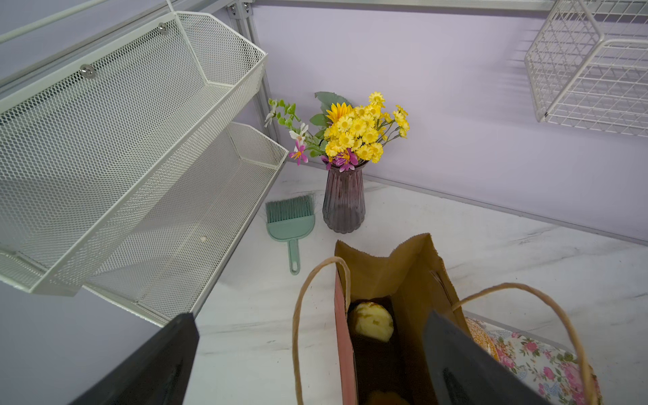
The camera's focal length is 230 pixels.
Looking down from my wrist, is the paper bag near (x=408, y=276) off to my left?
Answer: No.
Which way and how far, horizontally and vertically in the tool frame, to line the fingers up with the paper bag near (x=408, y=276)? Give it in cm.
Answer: 12.0 centimeters right, 13.5 centimeters down.
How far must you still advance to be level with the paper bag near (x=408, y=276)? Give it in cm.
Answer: 16.6 centimeters.
